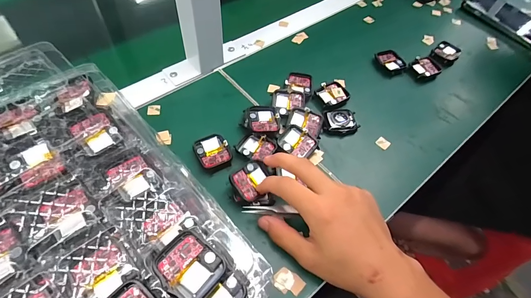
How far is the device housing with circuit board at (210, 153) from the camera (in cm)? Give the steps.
Edges: (206, 136), (220, 169)
Real size ≈ 4.2 cm
Apparent size = sqrt((220 - 206)^2 + (169 - 136)^2) = 36 px
Focal length ≈ 300 px
Depth = focal length * real size / apparent size = 300 * 4.2 / 36 = 35.0 cm
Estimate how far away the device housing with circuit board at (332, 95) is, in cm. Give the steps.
Edges: (322, 107), (349, 92)
Real size ≈ 4.3 cm
Apparent size = sqrt((349 - 322)^2 + (107 - 92)^2) = 31 px
Depth = focal length * real size / apparent size = 300 * 4.3 / 31 = 41.6 cm
